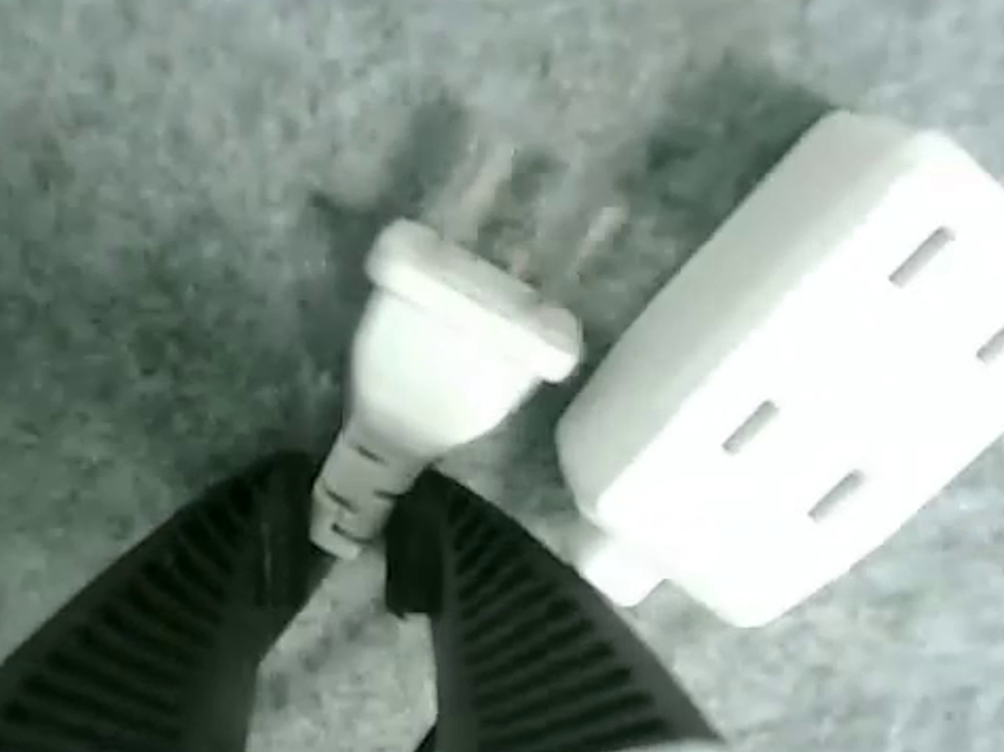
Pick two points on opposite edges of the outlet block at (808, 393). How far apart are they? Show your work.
True size ≈ 4.1 cm
Endpoints: (680, 270), (922, 503)
Size in the image = √((922 − 680)² + (503 − 270)²) = 336 px
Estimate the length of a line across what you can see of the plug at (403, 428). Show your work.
True size ≈ 4.4 cm
Endpoints: (332, 554), (495, 268)
Size in the image = √((495 − 332)² + (554 − 268)²) = 329 px
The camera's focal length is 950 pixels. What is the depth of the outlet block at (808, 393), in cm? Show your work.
Depth = focal length × true size ÷ size in the image = 950 × 4.1 ÷ 336 = 11.6 cm
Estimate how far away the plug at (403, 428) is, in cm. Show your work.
Depth = focal length × true size ÷ size in the image = 950 × 4.4 ÷ 329 = 12.7 cm
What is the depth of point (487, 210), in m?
0.126
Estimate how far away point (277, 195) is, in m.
0.127
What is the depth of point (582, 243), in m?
0.127
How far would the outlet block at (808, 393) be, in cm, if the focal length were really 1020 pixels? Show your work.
Depth = focal length × true size ÷ size in the image = 1020 × 4.1 ÷ 336 = 12.4 cm
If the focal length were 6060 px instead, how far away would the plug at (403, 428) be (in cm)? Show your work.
Depth = focal length × true size ÷ size in the image = 6060 × 4.4 ÷ 329 = 81.0 cm
